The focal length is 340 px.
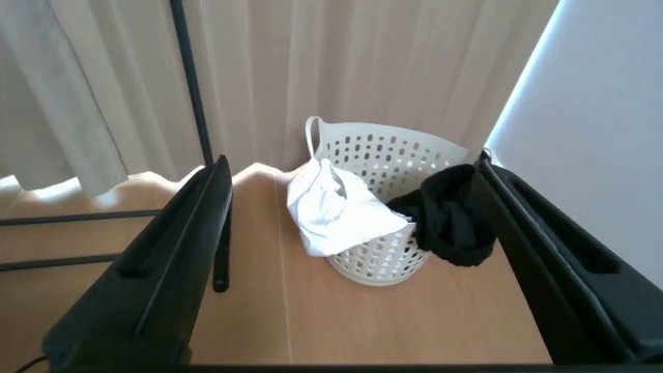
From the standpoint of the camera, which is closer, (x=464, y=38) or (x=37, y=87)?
(x=37, y=87)

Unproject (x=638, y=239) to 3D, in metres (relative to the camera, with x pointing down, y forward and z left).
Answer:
(0.126, 0.811, -0.751)

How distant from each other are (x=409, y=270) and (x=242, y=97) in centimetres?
71.3

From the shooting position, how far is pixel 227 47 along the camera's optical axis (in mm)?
903

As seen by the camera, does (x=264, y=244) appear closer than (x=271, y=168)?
Yes

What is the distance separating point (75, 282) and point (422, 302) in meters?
0.942

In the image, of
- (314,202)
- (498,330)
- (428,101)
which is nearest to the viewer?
(314,202)

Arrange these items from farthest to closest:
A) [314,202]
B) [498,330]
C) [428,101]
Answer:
[428,101] > [498,330] > [314,202]

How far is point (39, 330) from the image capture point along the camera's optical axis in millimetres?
787

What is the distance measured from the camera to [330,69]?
1.010m

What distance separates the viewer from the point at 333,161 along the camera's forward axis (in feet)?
3.207

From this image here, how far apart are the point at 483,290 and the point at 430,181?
44.1 centimetres

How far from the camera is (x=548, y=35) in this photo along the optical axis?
1026 millimetres

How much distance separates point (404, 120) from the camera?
1.192 metres

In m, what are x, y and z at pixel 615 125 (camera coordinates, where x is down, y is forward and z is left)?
(-0.159, 0.848, -0.727)

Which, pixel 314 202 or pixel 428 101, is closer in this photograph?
pixel 314 202

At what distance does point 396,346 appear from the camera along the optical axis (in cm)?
84.5

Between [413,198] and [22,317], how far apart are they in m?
0.988

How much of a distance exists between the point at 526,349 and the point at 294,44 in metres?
1.026

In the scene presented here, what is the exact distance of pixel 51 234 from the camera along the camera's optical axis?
0.980 m

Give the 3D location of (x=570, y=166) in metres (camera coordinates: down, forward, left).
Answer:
(-0.064, 0.982, -0.705)

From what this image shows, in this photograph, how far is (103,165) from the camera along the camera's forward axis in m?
1.025

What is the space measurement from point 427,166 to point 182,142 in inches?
30.75
